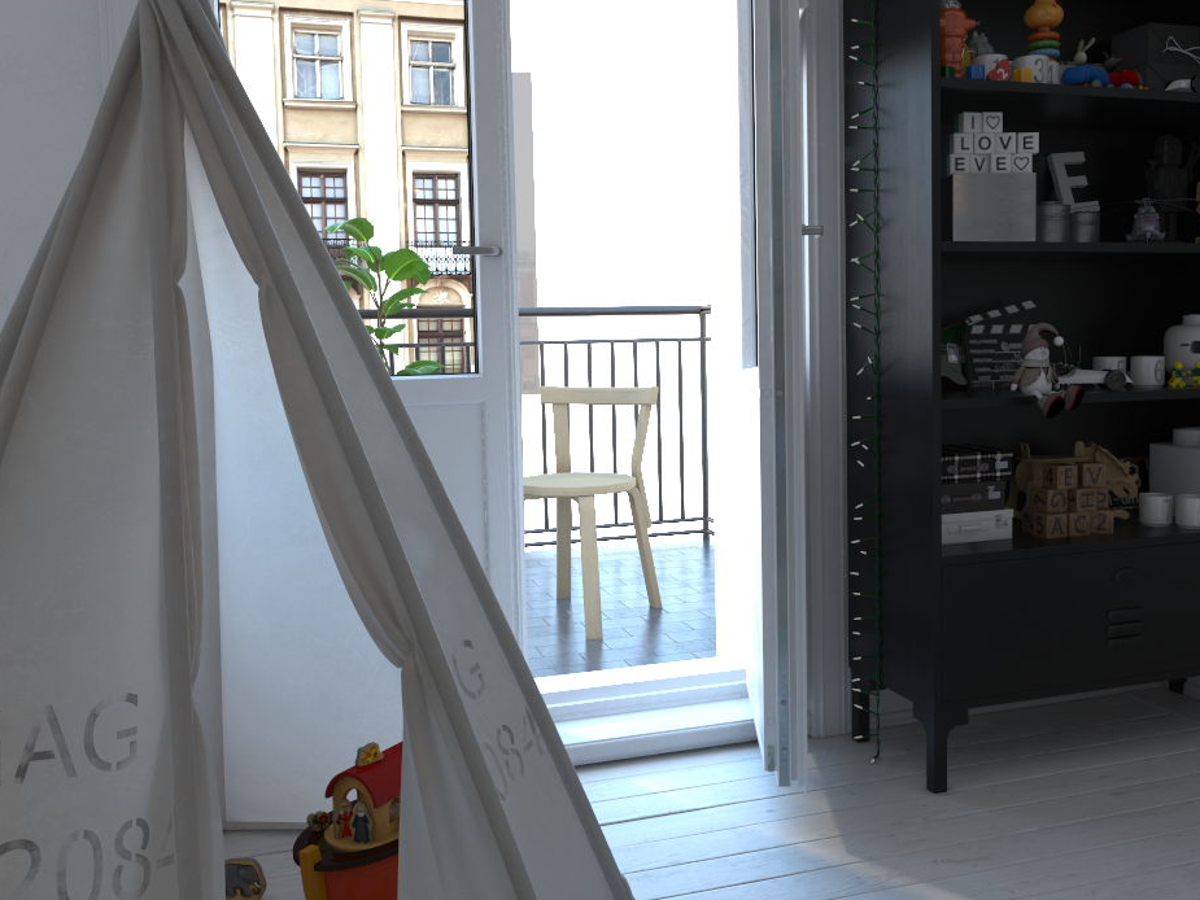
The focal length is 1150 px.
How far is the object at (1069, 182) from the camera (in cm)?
263.2
